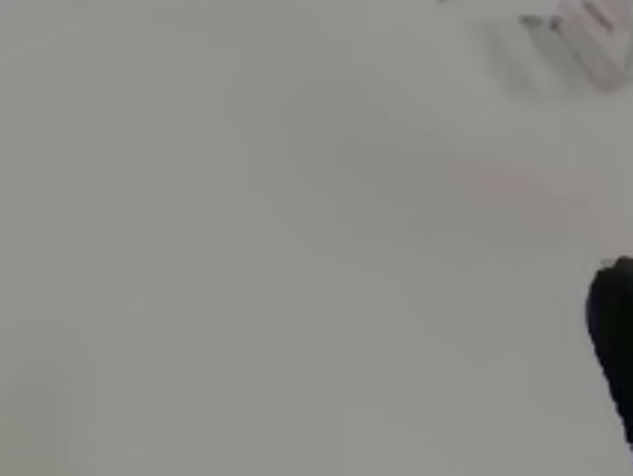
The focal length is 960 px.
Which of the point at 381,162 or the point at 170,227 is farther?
the point at 381,162

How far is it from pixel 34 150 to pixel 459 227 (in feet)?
0.575

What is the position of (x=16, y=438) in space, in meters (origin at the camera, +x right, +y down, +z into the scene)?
(-0.091, 0.061, 0.280)

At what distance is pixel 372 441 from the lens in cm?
29.6

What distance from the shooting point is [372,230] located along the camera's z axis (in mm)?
375

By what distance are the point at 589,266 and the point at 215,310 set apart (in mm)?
138

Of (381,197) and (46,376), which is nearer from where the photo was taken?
(46,376)

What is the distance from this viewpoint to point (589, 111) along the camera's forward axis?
0.455m

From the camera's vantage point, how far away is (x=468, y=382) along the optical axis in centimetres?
32.0

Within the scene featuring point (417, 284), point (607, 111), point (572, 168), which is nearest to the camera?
point (417, 284)

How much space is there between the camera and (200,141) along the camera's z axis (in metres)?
0.413

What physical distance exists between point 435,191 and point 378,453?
0.138 m

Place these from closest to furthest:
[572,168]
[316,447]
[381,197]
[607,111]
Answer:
[316,447], [381,197], [572,168], [607,111]

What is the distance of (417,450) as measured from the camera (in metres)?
0.295

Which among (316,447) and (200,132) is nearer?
(316,447)

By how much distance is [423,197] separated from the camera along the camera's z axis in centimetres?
39.5

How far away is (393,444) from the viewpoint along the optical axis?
29.6cm

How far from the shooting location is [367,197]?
0.392 m

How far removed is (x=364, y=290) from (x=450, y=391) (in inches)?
2.04

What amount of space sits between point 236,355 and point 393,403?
0.053 meters

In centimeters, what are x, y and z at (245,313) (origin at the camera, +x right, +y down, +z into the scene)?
(-2.5, 2.6, 33.4)

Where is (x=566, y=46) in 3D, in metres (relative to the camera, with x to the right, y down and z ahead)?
(0.116, -0.091, 0.501)

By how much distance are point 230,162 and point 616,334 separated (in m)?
0.298
